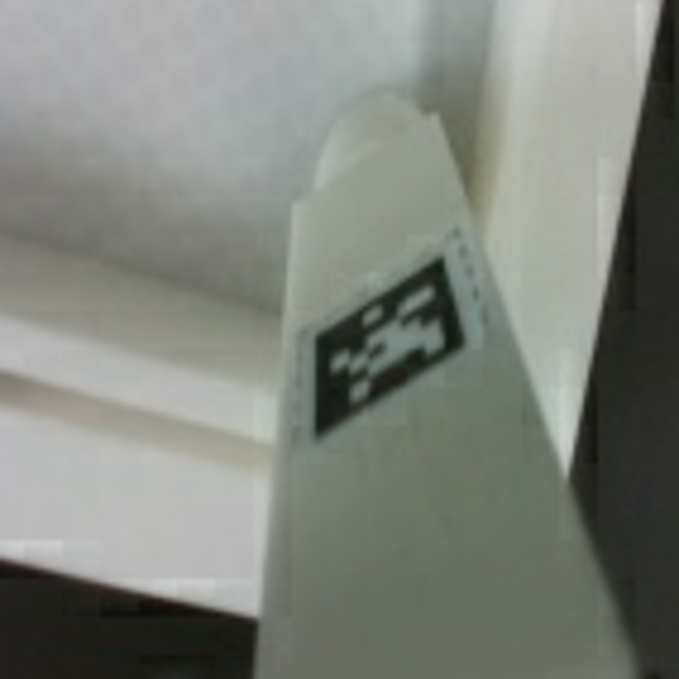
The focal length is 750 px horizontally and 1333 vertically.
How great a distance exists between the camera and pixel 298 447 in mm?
95

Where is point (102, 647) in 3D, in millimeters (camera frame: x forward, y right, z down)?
(207, -62, 46)

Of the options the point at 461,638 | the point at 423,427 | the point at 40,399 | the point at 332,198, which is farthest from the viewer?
the point at 40,399

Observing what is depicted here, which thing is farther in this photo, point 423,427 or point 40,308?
point 40,308

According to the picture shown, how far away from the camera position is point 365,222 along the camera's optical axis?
131 millimetres

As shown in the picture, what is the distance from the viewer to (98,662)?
208 millimetres

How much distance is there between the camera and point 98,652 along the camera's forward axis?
208 millimetres

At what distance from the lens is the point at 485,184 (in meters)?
0.163

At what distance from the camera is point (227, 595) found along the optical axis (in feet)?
0.576

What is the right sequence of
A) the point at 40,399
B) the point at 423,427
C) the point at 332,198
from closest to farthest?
the point at 423,427 → the point at 332,198 → the point at 40,399

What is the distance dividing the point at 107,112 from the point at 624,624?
0.155 m

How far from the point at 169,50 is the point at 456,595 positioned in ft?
0.410

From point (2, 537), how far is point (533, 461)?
0.132 meters

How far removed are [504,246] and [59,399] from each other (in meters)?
0.096

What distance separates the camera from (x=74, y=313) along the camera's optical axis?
166 mm

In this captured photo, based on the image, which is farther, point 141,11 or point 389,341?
point 141,11

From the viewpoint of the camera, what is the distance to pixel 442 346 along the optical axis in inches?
3.74

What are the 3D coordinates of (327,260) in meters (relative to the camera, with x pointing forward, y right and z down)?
(0.128, -0.002, -0.008)

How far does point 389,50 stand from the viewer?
17.3 cm

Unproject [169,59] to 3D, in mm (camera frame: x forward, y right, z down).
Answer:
(173, -37, -35)

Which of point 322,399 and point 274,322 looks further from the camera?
point 274,322

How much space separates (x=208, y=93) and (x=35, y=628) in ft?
0.307

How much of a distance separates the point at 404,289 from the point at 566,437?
73 millimetres
